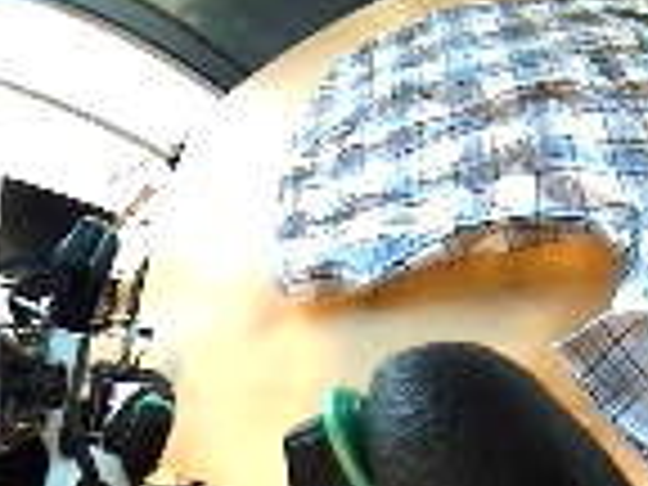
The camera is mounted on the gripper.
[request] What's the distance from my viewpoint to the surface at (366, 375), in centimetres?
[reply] 27.2cm
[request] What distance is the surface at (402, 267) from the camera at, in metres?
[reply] 0.296m
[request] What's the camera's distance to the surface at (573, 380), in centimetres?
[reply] 17.1cm
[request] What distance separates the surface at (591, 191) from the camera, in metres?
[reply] 0.213m
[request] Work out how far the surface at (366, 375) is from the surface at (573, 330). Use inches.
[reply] 6.4in
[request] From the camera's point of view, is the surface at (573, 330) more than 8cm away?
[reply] Yes
